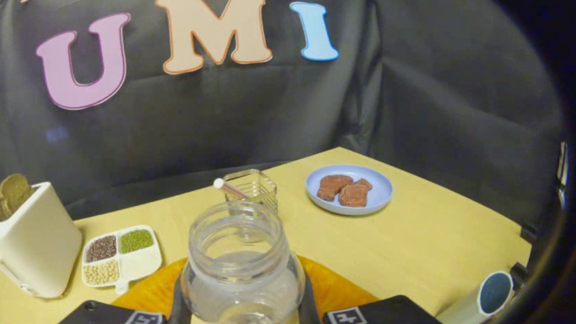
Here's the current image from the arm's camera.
The camera is separated from the surface at column 429, row 134 by 88 cm.
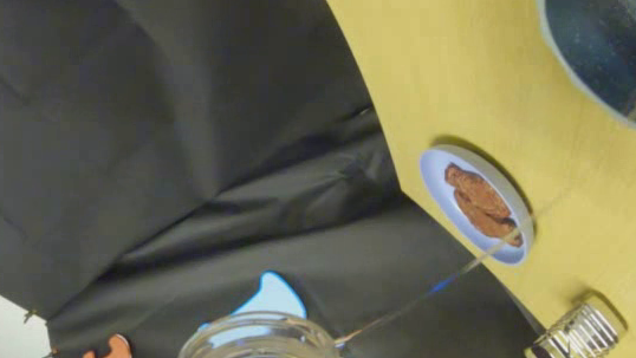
The camera is separated from the surface at column 351, row 353 by 71 cm.
